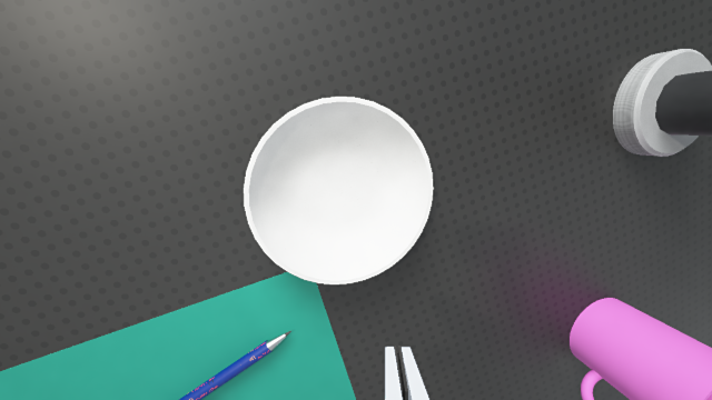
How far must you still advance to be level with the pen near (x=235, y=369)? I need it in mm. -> 90 millimetres
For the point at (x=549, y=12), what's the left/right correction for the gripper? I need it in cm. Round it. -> 13 centimetres right
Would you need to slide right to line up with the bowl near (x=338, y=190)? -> No
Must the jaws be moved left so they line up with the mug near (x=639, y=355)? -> No
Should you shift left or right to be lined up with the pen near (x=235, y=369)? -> Left
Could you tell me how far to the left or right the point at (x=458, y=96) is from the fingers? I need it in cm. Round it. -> 6 centimetres right
